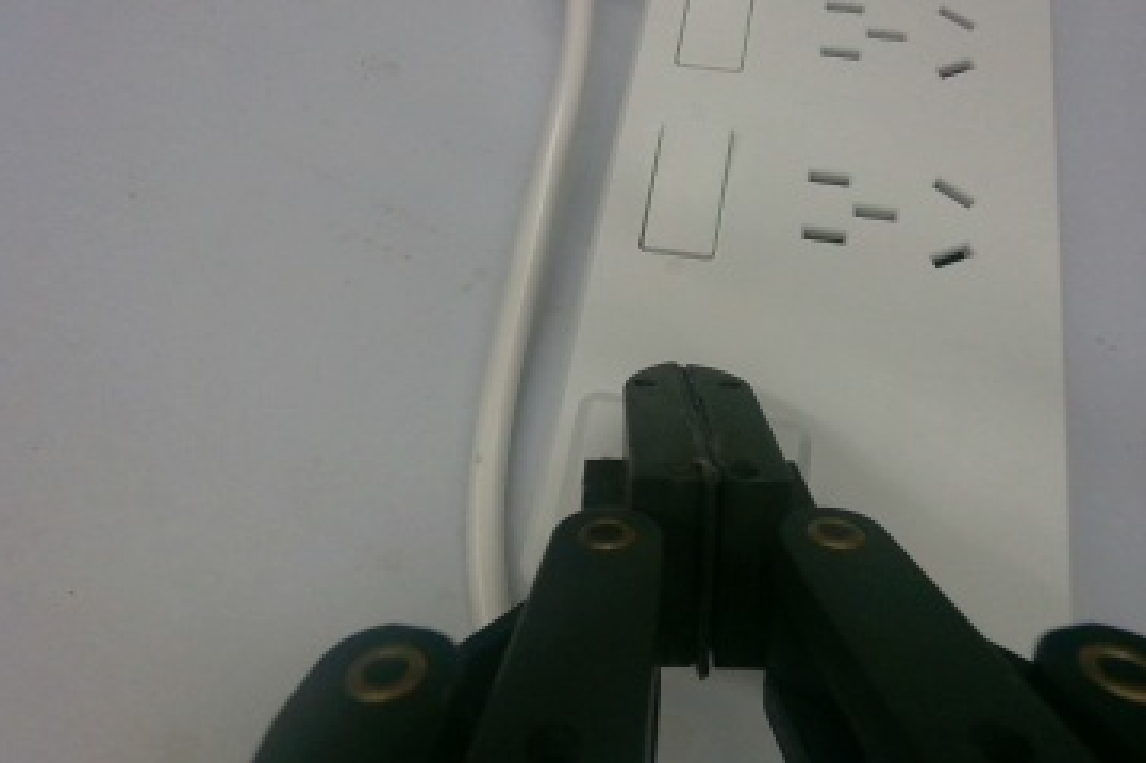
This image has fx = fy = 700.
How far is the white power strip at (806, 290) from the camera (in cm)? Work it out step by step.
Physical size ≈ 8.3 cm
Edge pixels: (591, 257), (1061, 330)
Apparent size = √((1061 - 591)² + (330 - 257)²) = 476 px
Distance from the camera = focal length · physical size / apparent size = 700 · 8.3 / 476 = 12.2 cm
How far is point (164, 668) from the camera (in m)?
0.128
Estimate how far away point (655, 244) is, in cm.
12.6
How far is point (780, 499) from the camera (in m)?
0.070
